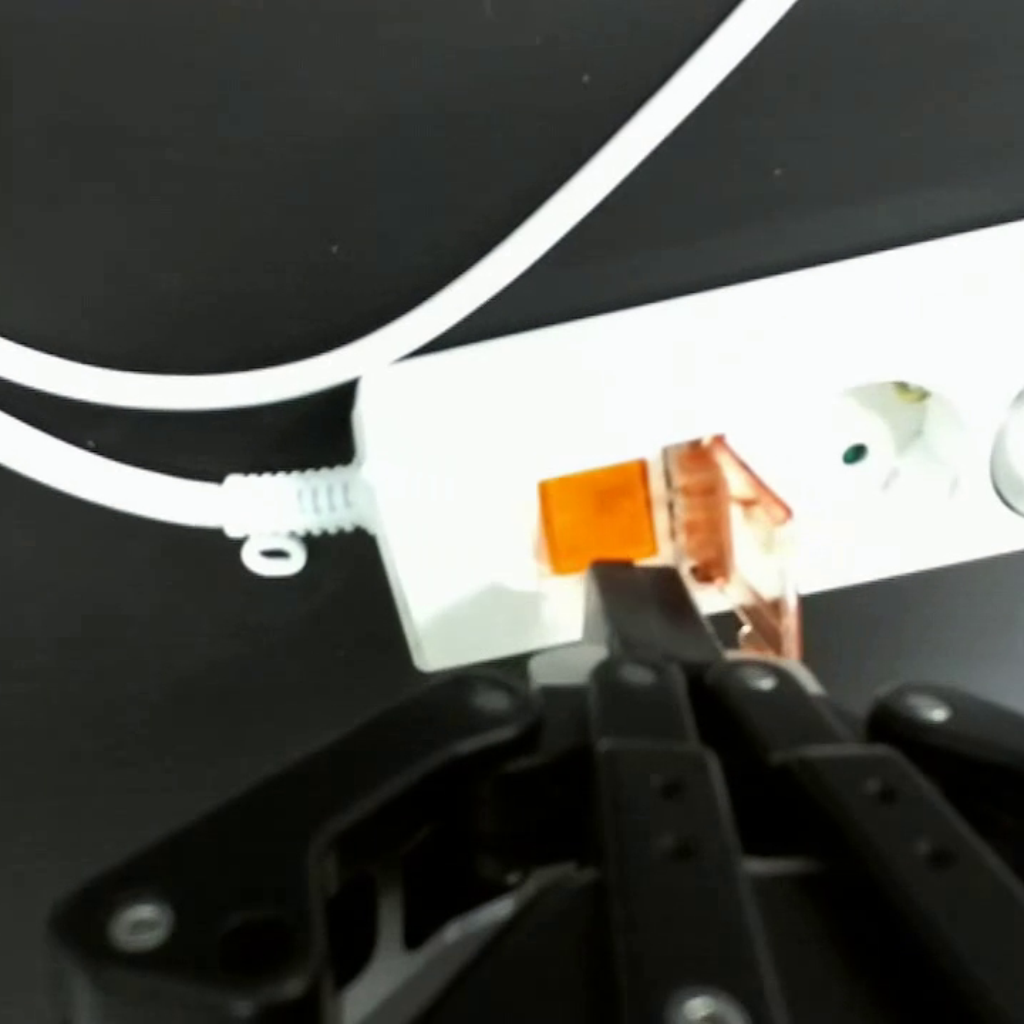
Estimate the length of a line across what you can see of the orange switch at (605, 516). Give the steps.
True size ≈ 2.0 cm
Edges: (542, 529), (651, 508)
Size in pixels = sqrt((651 - 542)^2 + (529 - 508)^2) = 111 px
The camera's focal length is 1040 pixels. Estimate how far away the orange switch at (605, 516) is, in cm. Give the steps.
Depth = focal length * true size / size in pixels = 1040 * 2.0 / 111 = 18.7 cm
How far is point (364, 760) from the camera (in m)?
0.11
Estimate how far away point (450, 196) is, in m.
0.19
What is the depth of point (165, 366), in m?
0.20
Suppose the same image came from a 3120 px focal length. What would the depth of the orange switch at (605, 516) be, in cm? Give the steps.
Depth = focal length * true size / size in pixels = 3120 * 2.0 / 111 = 56.2 cm
